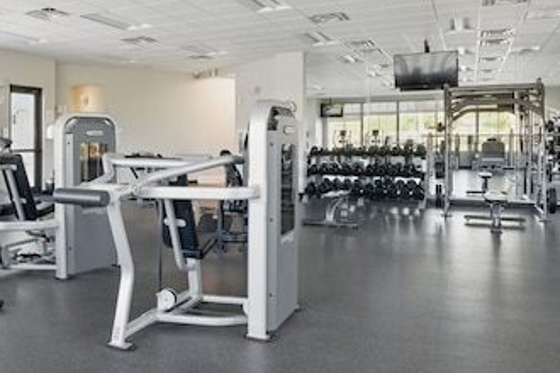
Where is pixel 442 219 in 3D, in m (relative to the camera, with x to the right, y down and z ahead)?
(2.31, 0.45, 8.40)

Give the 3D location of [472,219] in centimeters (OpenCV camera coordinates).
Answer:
(271, 44, 834)

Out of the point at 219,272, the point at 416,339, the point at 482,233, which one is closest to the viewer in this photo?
the point at 416,339

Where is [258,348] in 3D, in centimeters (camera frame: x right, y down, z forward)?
(-14, 90, 307)

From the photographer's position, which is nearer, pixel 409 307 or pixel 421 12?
pixel 409 307

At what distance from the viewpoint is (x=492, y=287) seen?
15.1ft

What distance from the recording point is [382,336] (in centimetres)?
337

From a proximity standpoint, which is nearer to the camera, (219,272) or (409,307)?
(409,307)

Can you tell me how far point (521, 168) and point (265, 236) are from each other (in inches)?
292

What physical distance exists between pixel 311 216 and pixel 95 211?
175 inches

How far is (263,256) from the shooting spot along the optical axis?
3.18m

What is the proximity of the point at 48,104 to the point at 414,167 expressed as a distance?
23.8 ft

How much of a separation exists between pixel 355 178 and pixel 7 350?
7.89m

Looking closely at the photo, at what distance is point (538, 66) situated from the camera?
13.6 m

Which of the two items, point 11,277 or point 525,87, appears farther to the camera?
point 525,87

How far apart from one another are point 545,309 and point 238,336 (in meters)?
2.21

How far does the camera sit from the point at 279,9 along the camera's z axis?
7.10m

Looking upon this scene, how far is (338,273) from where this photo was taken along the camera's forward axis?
16.0 ft

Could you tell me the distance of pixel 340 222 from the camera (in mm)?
7511

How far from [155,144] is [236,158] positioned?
1032 centimetres

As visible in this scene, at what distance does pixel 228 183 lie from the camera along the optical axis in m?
4.01

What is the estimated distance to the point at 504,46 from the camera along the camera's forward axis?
10.5 metres

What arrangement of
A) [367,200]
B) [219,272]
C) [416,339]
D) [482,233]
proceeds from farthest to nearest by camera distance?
[367,200]
[482,233]
[219,272]
[416,339]
